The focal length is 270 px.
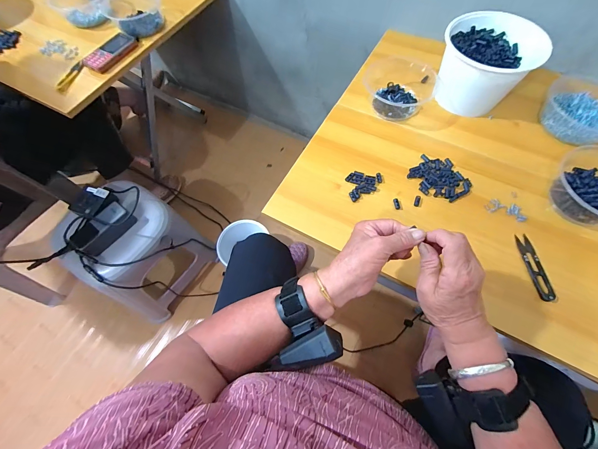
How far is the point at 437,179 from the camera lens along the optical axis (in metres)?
0.466

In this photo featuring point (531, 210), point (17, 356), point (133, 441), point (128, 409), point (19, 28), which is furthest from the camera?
point (17, 356)

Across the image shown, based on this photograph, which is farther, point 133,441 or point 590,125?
point 590,125

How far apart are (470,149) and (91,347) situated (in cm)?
111.6

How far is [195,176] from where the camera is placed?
107.2 centimetres

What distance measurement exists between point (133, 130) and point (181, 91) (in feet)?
0.947

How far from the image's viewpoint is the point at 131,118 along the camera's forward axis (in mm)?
1201

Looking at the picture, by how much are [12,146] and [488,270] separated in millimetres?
1005

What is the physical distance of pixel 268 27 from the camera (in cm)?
81.1

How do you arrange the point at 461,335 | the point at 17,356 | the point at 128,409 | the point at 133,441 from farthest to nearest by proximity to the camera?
the point at 17,356
the point at 461,335
the point at 128,409
the point at 133,441

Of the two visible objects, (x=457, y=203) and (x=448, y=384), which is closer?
(x=448, y=384)

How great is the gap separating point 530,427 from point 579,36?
65.8 cm

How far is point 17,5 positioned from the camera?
2.667 feet

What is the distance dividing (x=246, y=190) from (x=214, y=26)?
1.843 feet

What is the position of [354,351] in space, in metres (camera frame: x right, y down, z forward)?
(0.158, 0.366, 0.786)

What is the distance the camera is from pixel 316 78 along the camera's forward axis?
85.8cm

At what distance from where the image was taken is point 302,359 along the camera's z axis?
0.955 ft

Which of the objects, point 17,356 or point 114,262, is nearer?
point 114,262

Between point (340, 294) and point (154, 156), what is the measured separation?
987 millimetres

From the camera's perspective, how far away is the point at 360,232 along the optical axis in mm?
318

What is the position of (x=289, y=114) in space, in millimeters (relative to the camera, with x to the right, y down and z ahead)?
(-35, -417, 1038)

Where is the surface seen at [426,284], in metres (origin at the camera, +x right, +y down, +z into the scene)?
(0.137, 0.065, 0.294)

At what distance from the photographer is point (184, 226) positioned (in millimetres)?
734
